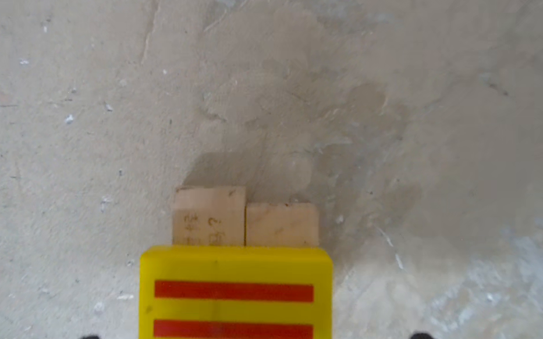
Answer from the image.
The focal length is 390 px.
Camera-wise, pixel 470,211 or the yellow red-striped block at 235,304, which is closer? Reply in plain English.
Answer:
the yellow red-striped block at 235,304
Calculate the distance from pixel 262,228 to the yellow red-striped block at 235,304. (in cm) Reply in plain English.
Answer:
About 2.5 cm.
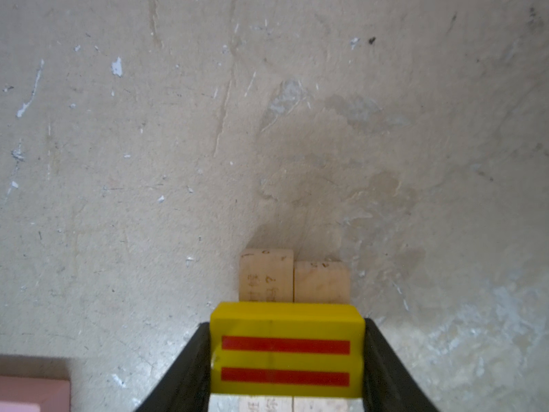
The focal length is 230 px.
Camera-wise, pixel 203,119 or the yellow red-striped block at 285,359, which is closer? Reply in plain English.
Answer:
the yellow red-striped block at 285,359
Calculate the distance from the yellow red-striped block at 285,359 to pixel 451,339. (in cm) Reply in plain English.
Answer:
About 9.0 cm.
